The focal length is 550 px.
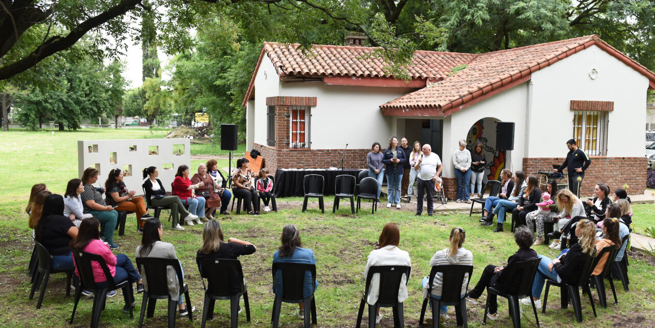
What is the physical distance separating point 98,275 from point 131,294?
472 millimetres

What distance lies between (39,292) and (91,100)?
178ft

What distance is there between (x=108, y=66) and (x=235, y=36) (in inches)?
1659

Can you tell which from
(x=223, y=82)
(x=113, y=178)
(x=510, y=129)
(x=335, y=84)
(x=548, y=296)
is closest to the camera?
(x=548, y=296)

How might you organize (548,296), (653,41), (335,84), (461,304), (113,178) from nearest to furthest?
(461,304), (548,296), (113,178), (335,84), (653,41)

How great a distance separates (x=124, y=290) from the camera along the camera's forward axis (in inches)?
225

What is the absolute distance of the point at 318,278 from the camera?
7230 mm

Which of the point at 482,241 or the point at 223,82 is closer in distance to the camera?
the point at 482,241

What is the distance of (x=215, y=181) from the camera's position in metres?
11.3

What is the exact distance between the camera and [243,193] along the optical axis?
11773 mm

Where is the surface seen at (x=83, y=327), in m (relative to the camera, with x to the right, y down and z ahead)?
(-2.41, 1.62, 5.43)

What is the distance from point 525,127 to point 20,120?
53835mm

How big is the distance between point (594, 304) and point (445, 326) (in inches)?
81.8

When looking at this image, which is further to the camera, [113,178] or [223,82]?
[223,82]

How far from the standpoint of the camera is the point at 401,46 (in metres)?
10.6

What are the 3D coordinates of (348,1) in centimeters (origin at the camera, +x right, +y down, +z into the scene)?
(38, -299, 1013)

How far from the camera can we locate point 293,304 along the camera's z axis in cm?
629

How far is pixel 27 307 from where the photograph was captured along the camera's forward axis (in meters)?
6.01

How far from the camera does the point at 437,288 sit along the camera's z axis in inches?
211

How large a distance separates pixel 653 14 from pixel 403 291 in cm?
2090

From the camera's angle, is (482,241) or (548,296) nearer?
(548,296)

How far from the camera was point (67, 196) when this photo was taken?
24.8ft

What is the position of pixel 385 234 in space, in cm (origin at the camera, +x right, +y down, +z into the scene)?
(56, 70, 539)
